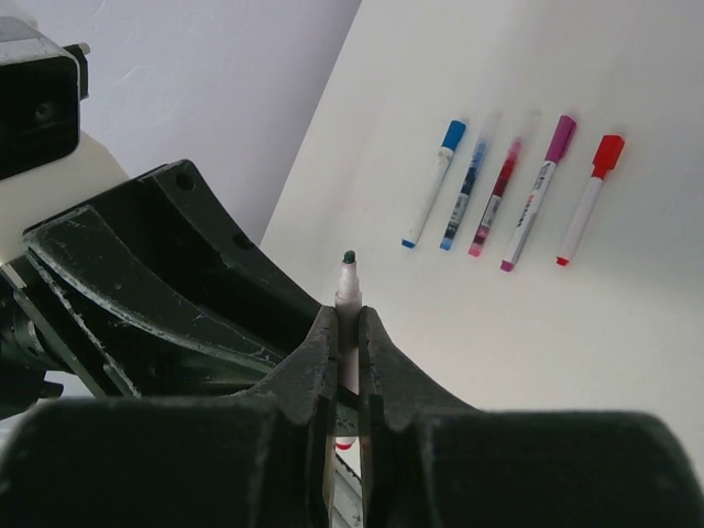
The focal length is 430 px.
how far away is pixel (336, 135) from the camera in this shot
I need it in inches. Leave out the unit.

26.1

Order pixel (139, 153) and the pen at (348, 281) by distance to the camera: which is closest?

pen at (348, 281)

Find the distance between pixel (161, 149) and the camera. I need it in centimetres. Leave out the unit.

68.4

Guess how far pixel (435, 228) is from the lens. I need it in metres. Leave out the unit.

0.449

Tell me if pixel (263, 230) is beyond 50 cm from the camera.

yes

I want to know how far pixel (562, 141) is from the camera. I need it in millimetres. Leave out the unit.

360

